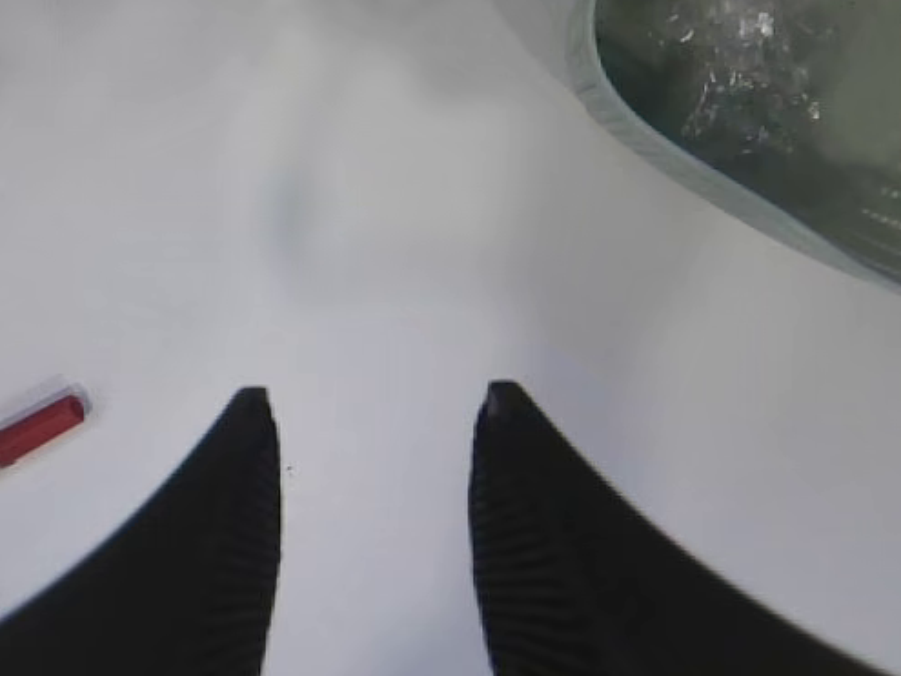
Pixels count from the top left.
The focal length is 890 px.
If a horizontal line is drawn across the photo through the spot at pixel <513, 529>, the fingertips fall above it.
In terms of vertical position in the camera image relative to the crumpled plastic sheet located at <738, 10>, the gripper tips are further down.
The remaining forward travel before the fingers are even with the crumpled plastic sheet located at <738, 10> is 20 centimetres.
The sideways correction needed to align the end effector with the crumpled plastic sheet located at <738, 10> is 13 centimetres to the right.
